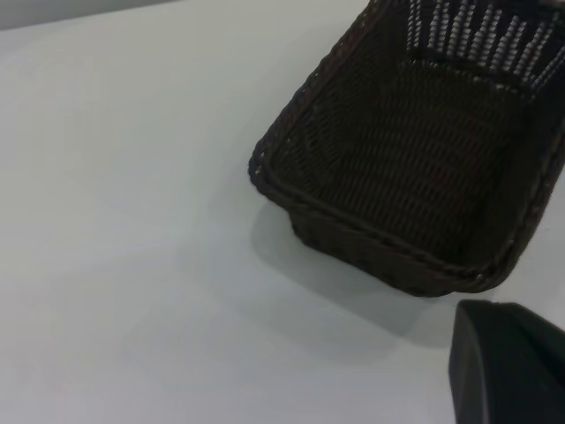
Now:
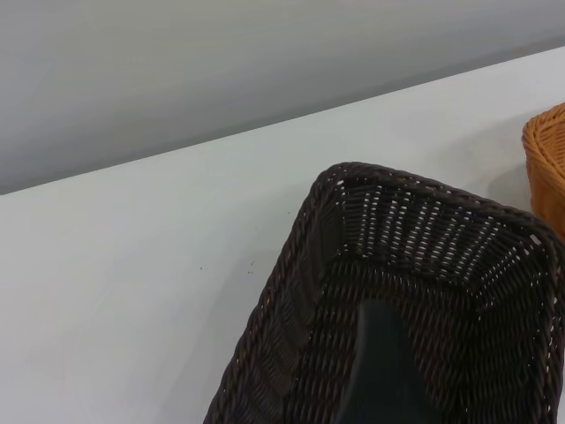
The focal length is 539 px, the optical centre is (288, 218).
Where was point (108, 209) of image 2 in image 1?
[202, 26]
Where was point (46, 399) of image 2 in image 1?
[143, 149]
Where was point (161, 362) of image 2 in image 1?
[234, 134]
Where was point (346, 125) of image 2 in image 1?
out of view
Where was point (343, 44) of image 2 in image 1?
out of view
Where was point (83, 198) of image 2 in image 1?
[183, 17]
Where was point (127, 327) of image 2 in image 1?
[210, 109]
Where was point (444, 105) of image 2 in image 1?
out of view
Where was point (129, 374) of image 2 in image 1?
[208, 140]
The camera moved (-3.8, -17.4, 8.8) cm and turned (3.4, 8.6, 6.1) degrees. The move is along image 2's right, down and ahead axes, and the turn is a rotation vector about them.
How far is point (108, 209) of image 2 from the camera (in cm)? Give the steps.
Match in image 1: (202, 26)
Lens distortion: small
Without the rotation = (202, 26) rotated by (-3.4, -8.6, -6.1) degrees = (100, 69)
Disparity in y = 69 - 209 = -140 px
Pixels from centre = 69 - 218 = -149 px
Depth = (focal length * move down - pixels from centre * move ahead) / disparity = (539 * (-17.4) - (-149) * 8.8) / (-140) = (-9378.6 - (-1311.2)) / (-140) = -8067.4 / (-140) = 57.6 cm
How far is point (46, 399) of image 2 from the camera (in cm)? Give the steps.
Match in image 1: (143, 149)
Lens distortion: small
Without the rotation = (143, 149) rotated by (-3.4, -8.6, -6.1) degrees = (48, 199)
Disparity in y = 199 - 399 = -200 px
Pixels from centre = 199 - 218 = -19 px
Depth = (focal length * move down - pixels from centre * move ahead) / disparity = (539 * (-17.4) - (-19) * 8.8) / (-200) = (-9378.6 - (-167.2)) / (-200) = -9211.4 / (-200) = 46.1 cm
